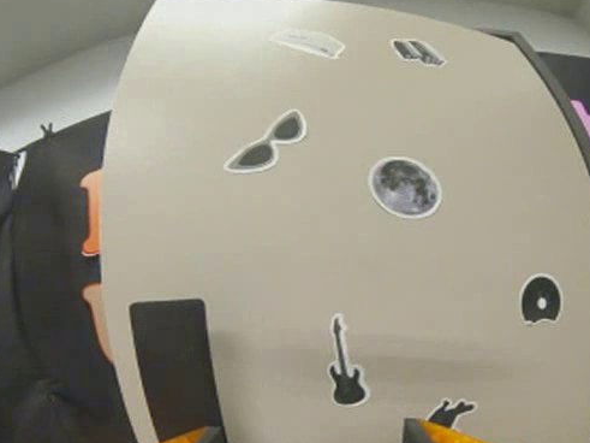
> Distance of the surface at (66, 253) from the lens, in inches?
approximately 37.1 inches
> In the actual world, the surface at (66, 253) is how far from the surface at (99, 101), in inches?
approximately 36.0 inches
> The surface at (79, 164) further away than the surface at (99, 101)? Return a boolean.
false
